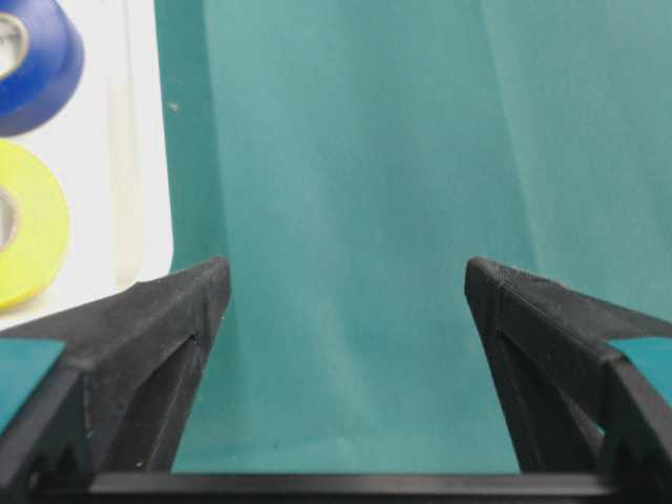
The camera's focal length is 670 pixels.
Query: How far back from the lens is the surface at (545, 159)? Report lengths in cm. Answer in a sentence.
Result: The surface at (545, 159) lies at roughly 28.7 centimetres from the camera.
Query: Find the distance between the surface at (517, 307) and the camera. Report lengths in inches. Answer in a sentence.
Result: The camera sees the surface at (517, 307) at a depth of 5.1 inches.
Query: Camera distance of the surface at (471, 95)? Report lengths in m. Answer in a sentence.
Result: In camera coordinates, the surface at (471, 95) has a depth of 0.298 metres.
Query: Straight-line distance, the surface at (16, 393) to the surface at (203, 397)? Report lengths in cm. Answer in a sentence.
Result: distance from the surface at (16, 393) to the surface at (203, 397) is roughly 19.4 centimetres
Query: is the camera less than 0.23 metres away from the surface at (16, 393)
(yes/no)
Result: Yes.
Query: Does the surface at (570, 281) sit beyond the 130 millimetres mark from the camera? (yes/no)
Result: Yes.
